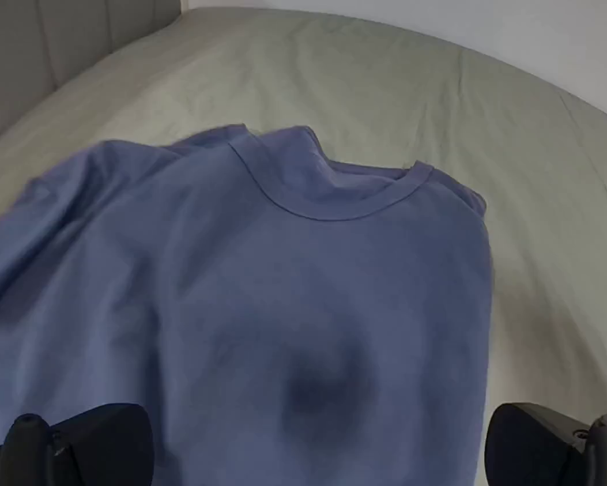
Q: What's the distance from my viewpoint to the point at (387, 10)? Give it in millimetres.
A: 681 mm
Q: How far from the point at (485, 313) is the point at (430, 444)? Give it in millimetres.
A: 99 mm
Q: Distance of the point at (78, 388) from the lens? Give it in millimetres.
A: 142 mm
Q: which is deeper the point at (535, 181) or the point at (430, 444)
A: the point at (535, 181)
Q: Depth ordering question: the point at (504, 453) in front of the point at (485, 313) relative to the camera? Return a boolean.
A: true
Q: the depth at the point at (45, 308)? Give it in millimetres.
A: 167 mm
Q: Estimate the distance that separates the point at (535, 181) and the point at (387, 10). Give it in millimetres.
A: 631 mm
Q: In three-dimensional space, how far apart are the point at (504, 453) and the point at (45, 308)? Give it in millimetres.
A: 245 mm
